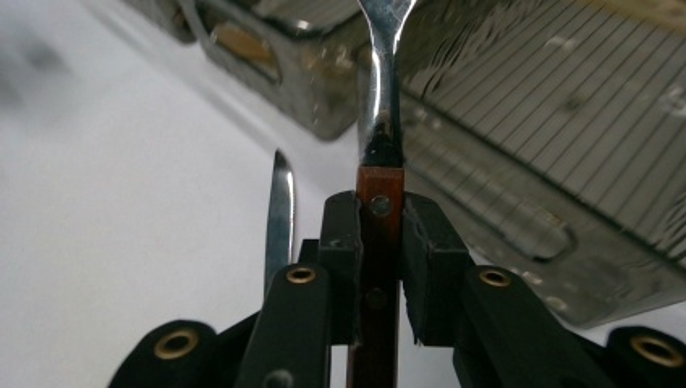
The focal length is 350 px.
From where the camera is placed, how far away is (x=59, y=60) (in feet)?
1.015

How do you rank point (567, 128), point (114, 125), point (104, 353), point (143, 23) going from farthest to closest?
point (143, 23)
point (114, 125)
point (567, 128)
point (104, 353)

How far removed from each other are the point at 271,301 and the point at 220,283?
0.141m

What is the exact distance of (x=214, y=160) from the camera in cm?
23.3

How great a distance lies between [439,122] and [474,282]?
8.7cm

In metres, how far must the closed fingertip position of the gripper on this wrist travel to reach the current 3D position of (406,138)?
0.064

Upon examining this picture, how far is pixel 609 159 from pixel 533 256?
0.108 m

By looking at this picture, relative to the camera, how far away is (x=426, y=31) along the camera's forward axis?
0.192 metres

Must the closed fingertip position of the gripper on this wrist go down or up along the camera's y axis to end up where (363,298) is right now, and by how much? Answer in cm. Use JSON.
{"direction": "down", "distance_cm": 2.0}

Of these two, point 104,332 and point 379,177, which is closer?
point 379,177

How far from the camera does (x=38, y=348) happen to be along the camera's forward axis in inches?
7.06

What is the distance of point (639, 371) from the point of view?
5.1cm

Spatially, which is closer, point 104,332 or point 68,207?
point 104,332

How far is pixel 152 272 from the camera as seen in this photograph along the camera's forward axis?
0.195m

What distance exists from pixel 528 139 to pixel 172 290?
0.227 meters

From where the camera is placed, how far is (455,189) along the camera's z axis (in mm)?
164

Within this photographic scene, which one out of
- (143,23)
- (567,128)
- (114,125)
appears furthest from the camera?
(143,23)

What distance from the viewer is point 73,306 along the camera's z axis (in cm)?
19.0

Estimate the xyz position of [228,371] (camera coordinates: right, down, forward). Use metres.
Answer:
(-0.020, 0.031, 0.061)

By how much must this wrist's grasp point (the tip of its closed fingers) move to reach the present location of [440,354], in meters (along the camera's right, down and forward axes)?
(0.037, 0.069, 0.051)

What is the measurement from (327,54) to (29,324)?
0.696ft

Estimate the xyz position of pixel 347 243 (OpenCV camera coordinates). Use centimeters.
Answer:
(0.1, 1.0, 7.3)

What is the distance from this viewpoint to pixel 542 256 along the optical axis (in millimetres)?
145

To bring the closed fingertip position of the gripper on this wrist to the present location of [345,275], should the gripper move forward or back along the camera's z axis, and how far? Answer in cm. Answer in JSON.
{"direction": "back", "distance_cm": 4.1}

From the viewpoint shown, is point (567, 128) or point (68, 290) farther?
point (567, 128)

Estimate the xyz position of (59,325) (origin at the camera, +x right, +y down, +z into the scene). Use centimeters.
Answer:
(-15.0, 7.0, 18.5)

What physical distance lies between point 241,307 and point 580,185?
20.0 centimetres
